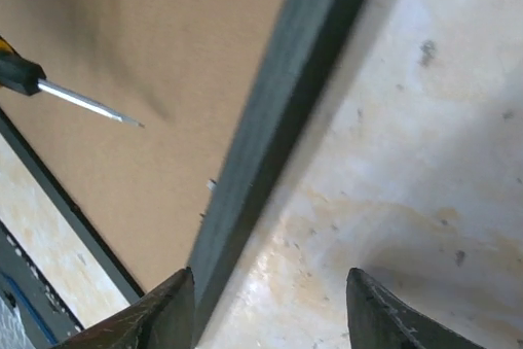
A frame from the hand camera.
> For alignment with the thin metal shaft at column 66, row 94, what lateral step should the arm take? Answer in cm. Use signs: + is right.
-8.3
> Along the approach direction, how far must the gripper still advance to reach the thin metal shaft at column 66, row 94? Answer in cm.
7.2
